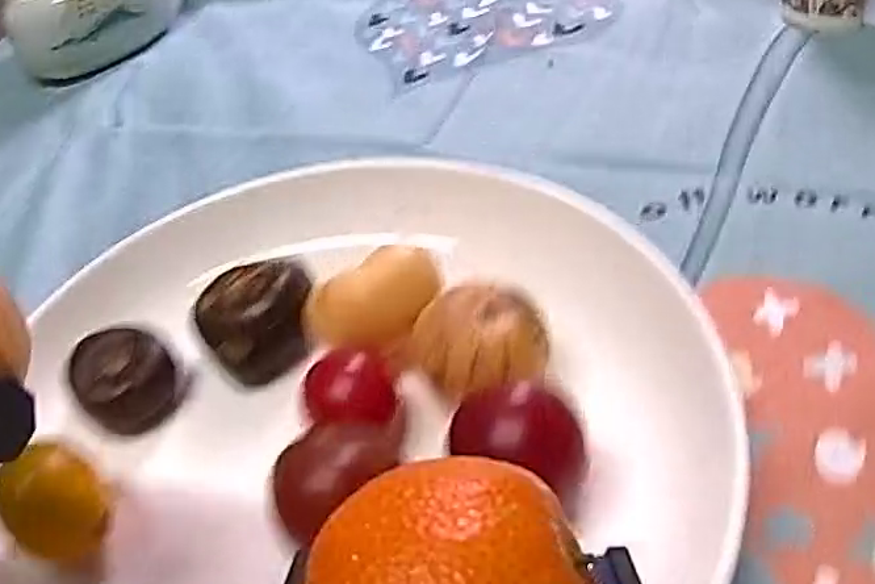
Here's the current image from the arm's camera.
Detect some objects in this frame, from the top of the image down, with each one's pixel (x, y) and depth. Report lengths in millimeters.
1. red cherry tomato: [350, 384], 234 mm
2. red cherry tomato: [526, 425], 202 mm
3. red cherry tomato: [319, 470], 202 mm

